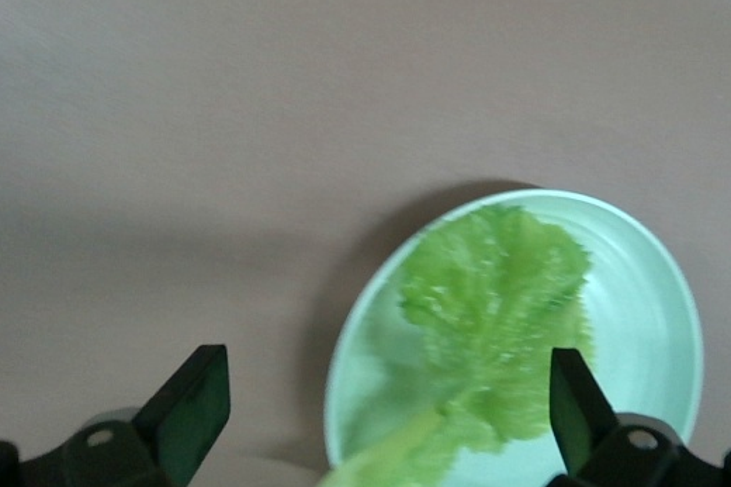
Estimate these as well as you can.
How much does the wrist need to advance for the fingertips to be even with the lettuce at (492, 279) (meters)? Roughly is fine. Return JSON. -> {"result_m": 0.10}
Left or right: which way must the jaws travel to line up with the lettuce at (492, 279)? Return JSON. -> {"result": "right"}
